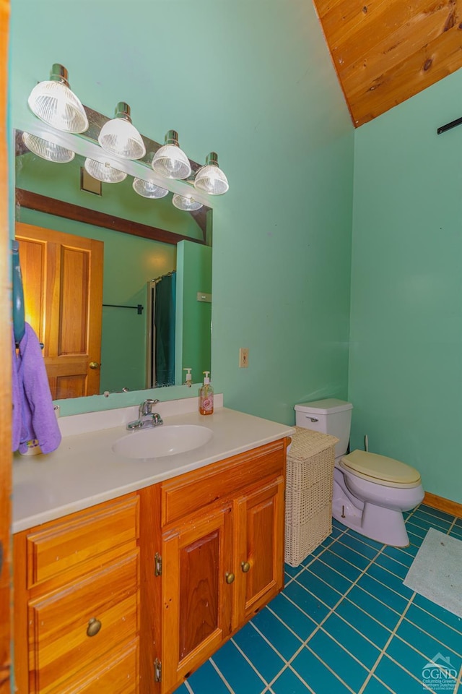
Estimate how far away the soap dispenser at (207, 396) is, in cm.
147.2
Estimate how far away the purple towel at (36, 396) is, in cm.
81.7
